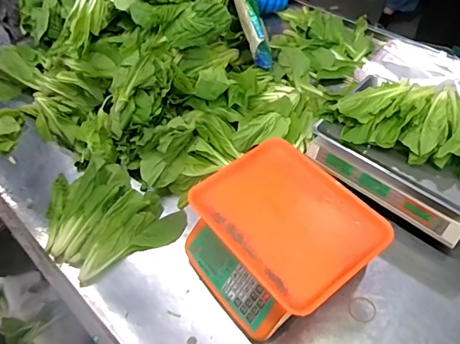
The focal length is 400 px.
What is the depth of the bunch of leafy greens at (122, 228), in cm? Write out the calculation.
Edge pixels: (48, 224), (187, 224)
Physical size ≈ 28.6 cm
Size in the image = 187 - 48 = 139 px
Distance from the camera = focal length * physical size / size in the image = 400 * 28.6 / 139 = 82.3 cm
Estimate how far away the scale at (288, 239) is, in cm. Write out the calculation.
Edge pixels: (212, 295), (340, 182)
Physical size ≈ 30.9 cm
Size in the image = sqrt((340 - 212)^2 + (295 - 182)^2) = 171 px
Distance from the camera = focal length * physical size / size in the image = 400 * 30.9 / 171 = 72.3 cm
